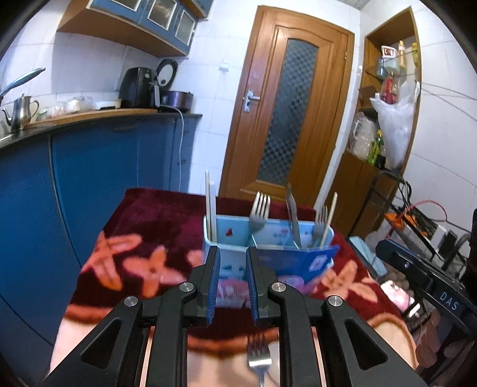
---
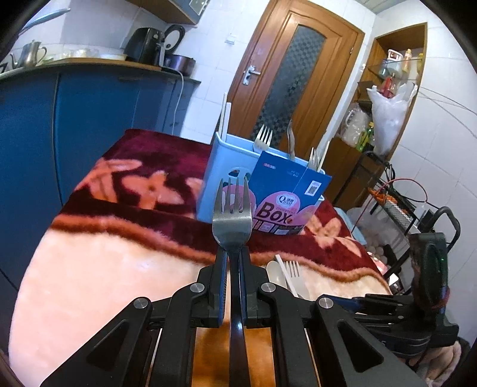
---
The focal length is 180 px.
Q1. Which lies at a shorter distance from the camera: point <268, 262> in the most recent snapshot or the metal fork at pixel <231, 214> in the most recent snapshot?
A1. The metal fork at pixel <231, 214> in the most recent snapshot

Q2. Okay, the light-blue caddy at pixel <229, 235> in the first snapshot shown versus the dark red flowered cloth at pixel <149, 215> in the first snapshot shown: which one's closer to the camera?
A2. The light-blue caddy

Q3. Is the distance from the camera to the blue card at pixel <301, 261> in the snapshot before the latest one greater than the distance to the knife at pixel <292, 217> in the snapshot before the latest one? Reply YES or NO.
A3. NO

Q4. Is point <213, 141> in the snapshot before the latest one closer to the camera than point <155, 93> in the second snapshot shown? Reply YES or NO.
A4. NO

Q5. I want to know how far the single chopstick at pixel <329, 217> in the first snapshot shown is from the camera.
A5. 26.1 cm

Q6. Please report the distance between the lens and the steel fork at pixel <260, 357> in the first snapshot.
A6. 15.5 cm

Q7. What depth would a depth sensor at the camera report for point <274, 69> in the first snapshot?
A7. 111.8 cm

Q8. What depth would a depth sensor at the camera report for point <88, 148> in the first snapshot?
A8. 46.6 cm

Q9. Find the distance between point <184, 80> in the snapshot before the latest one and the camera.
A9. 126.9 cm

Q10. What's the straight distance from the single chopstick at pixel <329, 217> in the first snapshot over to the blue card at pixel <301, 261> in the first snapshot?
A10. 10.7 cm

